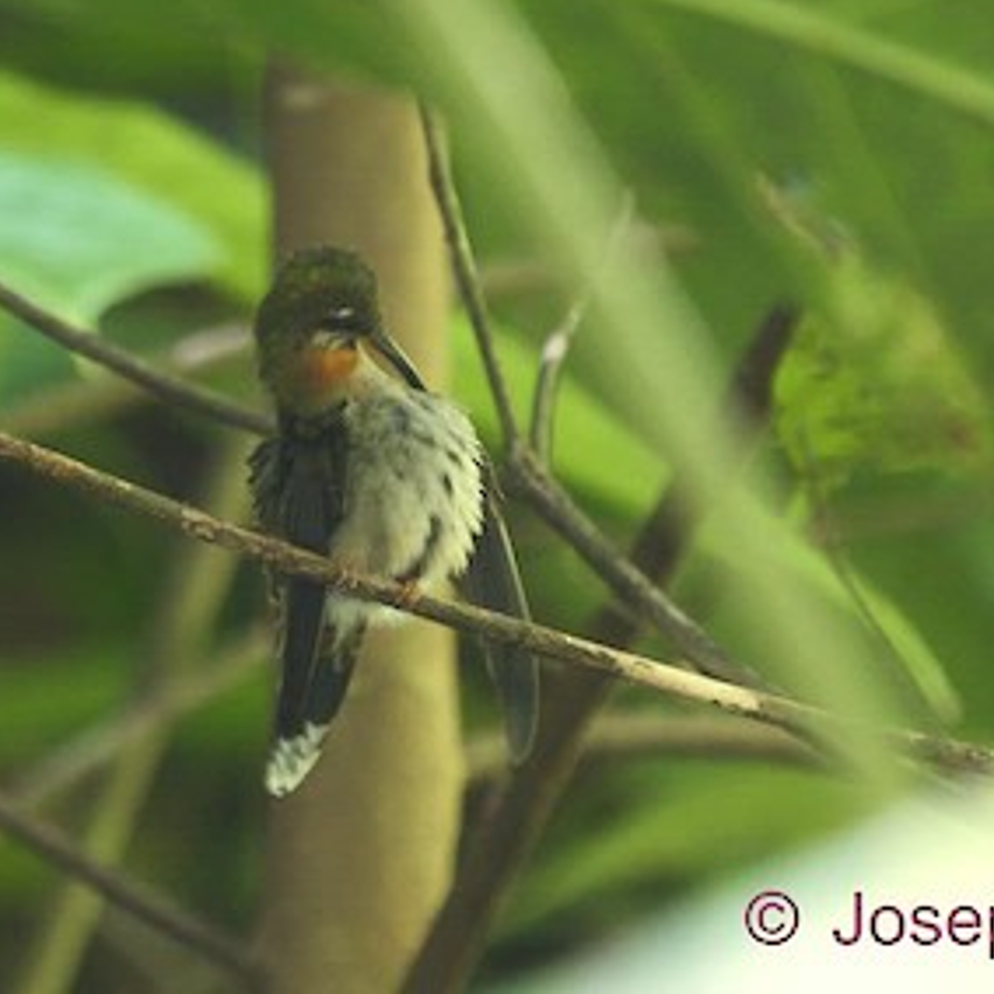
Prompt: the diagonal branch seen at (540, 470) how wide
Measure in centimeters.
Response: 0.5 centimeters

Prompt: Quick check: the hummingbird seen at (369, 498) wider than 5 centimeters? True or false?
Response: false

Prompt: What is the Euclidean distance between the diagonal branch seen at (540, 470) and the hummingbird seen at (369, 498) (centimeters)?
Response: 6.1 centimeters

